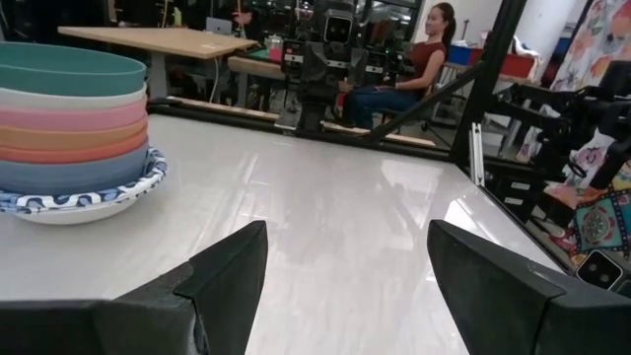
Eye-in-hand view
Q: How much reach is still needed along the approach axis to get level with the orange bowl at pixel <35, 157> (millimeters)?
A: 185 mm
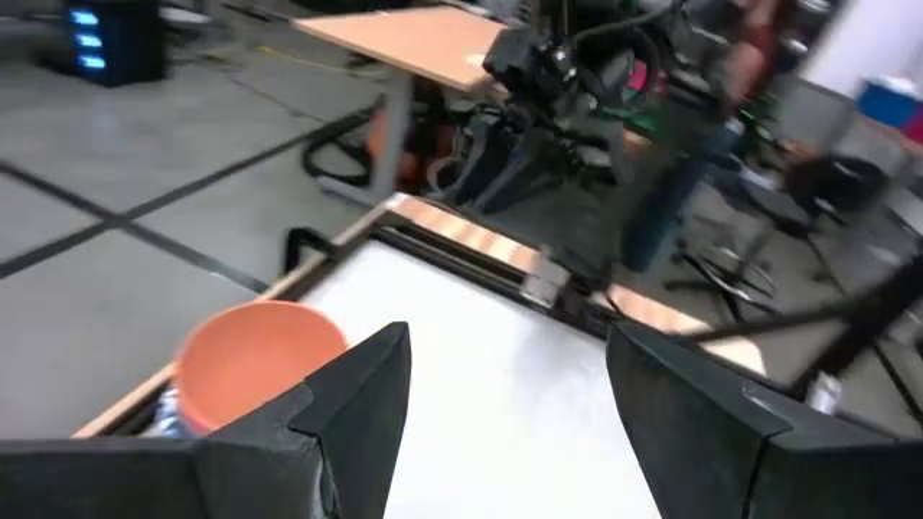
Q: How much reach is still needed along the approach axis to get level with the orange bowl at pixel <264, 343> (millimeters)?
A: 338 mm
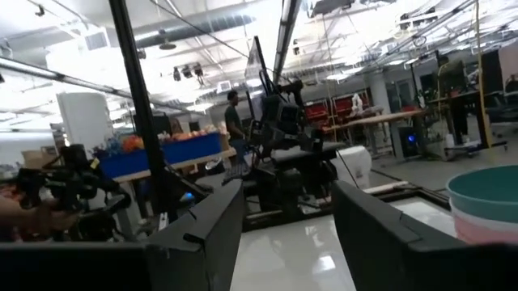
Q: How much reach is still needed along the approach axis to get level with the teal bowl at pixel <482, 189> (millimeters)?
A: 192 mm
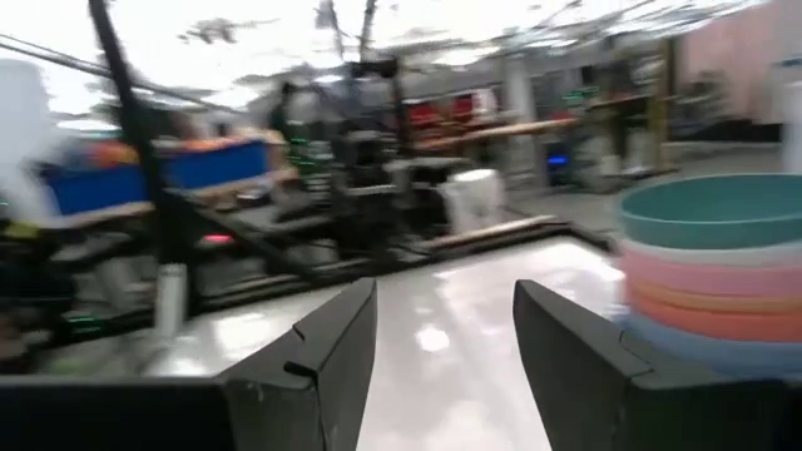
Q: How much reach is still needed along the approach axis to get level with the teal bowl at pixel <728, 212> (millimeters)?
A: 240 mm
